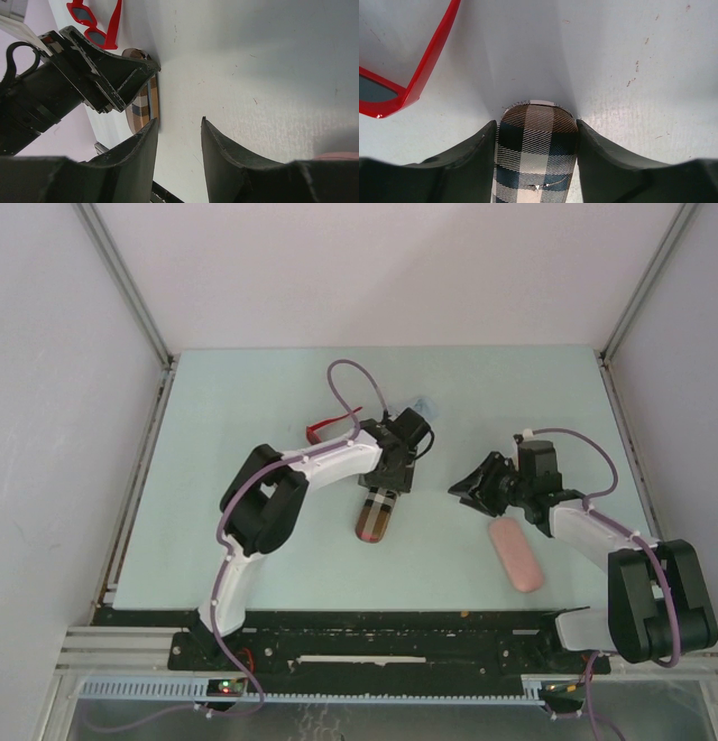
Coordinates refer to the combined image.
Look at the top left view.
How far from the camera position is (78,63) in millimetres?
186

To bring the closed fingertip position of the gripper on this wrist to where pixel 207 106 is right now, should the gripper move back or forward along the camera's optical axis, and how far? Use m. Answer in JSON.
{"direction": "forward", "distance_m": 0.067}

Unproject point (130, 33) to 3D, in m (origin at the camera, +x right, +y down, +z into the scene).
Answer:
(-0.083, -0.110, 0.296)

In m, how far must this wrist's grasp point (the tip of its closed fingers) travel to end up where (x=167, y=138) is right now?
0.171

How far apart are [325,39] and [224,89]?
9.3 cm

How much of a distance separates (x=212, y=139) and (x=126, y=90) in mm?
152

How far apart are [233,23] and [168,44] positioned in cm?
9.7

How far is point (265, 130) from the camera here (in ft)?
0.556

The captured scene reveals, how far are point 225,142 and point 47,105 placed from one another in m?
0.180

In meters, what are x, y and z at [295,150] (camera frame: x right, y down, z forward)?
(0.097, 0.042, 0.155)

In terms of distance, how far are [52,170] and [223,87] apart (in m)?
0.174

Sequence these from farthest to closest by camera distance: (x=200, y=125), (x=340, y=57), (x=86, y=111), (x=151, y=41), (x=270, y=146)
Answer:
1. (x=86, y=111)
2. (x=151, y=41)
3. (x=200, y=125)
4. (x=270, y=146)
5. (x=340, y=57)

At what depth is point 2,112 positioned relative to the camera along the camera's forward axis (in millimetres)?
162

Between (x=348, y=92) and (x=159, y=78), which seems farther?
(x=159, y=78)

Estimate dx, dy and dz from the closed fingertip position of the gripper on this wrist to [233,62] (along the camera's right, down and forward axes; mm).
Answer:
(51, -54, 23)

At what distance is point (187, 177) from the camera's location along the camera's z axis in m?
0.302

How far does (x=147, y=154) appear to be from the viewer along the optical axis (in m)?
0.095

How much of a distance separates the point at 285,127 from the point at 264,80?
0.044 m

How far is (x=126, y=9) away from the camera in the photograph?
11.03 inches

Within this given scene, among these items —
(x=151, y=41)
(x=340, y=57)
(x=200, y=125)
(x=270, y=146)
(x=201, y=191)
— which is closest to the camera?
(x=340, y=57)

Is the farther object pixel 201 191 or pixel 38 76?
pixel 201 191

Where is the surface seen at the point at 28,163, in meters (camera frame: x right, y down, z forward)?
(-0.028, 0.011, 0.033)

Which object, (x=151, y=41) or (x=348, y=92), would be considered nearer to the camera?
(x=348, y=92)

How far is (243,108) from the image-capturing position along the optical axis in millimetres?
181

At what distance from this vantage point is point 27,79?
0.179 meters

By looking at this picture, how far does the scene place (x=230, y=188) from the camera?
0.203 ft

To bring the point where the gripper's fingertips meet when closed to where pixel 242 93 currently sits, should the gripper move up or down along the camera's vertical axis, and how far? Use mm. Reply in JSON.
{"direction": "up", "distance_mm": 24}
